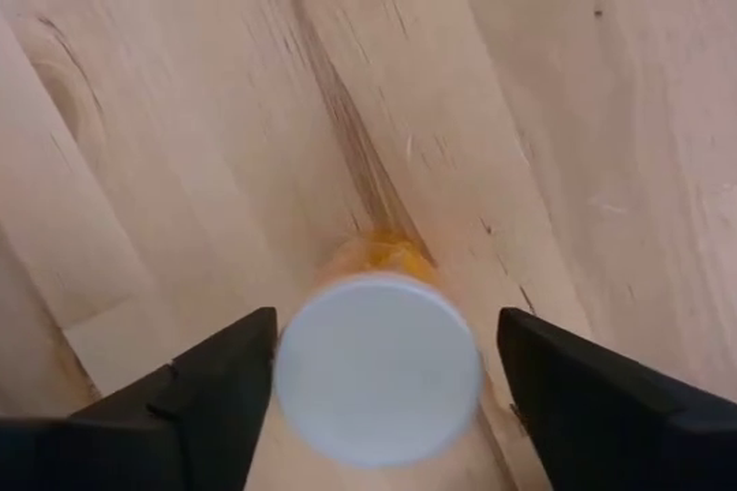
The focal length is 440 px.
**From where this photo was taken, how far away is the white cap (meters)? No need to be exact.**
0.09

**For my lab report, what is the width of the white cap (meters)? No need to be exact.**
0.04

